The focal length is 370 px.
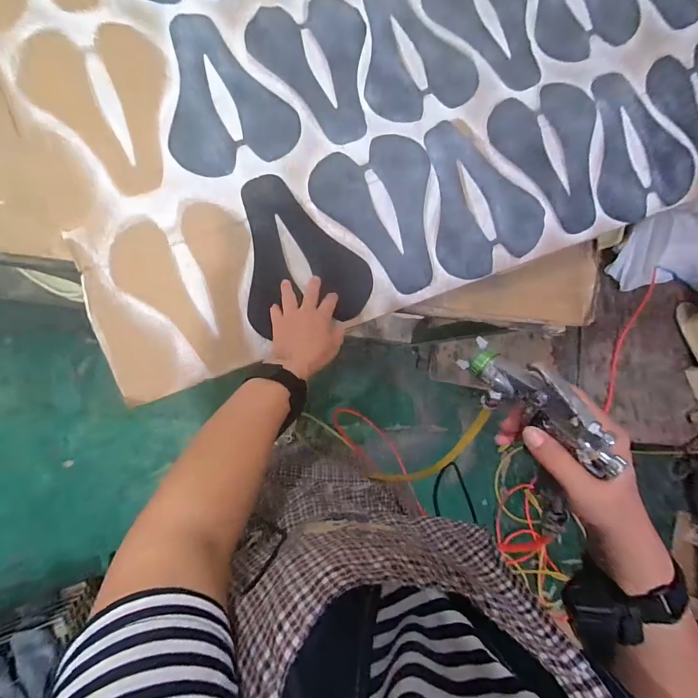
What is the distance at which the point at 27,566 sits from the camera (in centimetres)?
107.8

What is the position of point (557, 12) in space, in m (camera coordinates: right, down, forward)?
(0.365, -0.591, 0.639)

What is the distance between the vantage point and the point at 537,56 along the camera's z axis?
0.626 metres

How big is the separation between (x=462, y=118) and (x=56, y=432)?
1350 mm

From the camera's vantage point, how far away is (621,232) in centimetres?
130.2

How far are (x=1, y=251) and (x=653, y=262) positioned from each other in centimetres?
196.4

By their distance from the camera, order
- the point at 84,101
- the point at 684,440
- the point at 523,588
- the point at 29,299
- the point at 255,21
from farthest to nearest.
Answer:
the point at 684,440 → the point at 29,299 → the point at 255,21 → the point at 84,101 → the point at 523,588

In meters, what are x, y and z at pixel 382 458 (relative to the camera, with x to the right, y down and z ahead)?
(0.125, 0.399, 1.356)

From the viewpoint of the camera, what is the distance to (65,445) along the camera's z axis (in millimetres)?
1123

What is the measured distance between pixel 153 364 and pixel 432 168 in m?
0.516

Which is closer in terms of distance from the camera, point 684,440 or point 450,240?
point 450,240

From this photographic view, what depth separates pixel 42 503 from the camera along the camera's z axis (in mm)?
1103

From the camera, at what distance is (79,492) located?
1107 millimetres

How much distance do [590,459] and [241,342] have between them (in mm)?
435

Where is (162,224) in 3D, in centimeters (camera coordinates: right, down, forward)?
(-26.6, -17.8, 52.3)

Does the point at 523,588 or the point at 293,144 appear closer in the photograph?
the point at 523,588

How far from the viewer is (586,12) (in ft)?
2.074

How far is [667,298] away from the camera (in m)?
1.572

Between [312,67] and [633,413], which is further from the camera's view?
[633,413]

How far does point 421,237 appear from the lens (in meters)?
0.579

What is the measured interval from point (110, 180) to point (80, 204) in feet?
0.170

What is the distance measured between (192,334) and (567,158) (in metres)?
0.673

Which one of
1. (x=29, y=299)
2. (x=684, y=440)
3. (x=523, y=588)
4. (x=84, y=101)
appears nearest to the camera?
(x=523, y=588)
